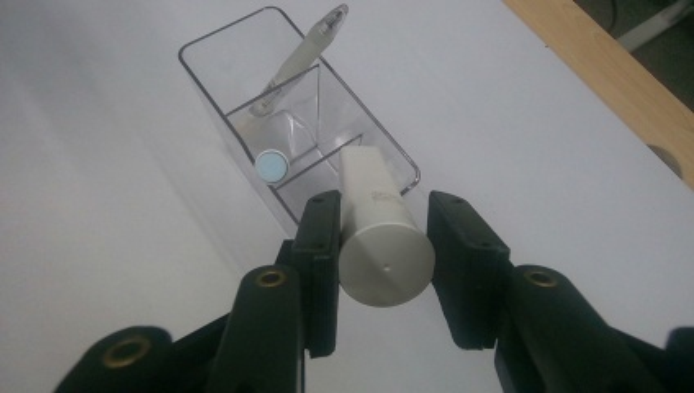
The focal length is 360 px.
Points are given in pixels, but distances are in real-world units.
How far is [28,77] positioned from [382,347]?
1.103 ft

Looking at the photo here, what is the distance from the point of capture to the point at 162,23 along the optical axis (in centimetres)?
30.5

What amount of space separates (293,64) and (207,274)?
0.496 ft

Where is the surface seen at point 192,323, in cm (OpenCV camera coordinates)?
(-10.1, 8.3, 23.2)

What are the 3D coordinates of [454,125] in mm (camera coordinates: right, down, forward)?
(92, -61, 304)

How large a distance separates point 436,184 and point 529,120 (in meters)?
0.111

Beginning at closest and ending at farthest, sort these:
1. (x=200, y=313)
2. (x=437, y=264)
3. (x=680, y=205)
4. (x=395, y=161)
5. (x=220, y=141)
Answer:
(x=437, y=264) → (x=395, y=161) → (x=200, y=313) → (x=220, y=141) → (x=680, y=205)

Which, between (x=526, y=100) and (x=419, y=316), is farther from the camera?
(x=526, y=100)

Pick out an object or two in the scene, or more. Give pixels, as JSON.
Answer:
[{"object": "flat round cap", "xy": [377, 228]}]

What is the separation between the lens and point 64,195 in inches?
9.83

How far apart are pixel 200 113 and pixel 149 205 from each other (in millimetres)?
81

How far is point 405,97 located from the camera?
30.8cm

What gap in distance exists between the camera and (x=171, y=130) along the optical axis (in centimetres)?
27.5

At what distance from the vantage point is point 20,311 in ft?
0.732

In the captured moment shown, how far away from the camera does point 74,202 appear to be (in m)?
0.249

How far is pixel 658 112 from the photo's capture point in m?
0.354

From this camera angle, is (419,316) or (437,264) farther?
(419,316)

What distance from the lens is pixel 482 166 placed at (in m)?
0.294
